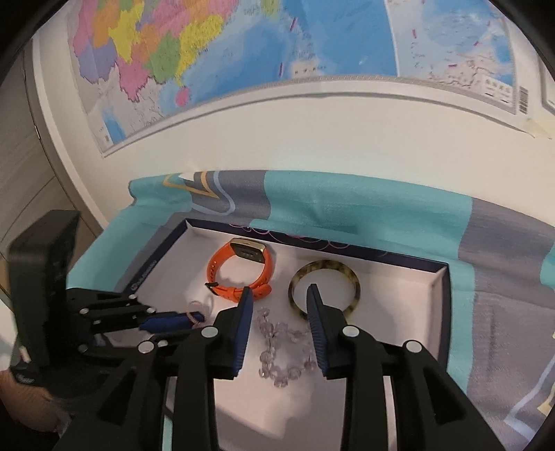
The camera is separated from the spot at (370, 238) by 23.8 cm.
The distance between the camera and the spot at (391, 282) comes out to 16.6 cm.
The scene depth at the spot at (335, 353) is 7.0 cm.
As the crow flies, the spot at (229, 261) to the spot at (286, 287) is 7.5 cm.
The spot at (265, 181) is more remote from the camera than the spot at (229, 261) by 3.9 cm.
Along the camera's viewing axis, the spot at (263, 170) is 27.9 cm out.
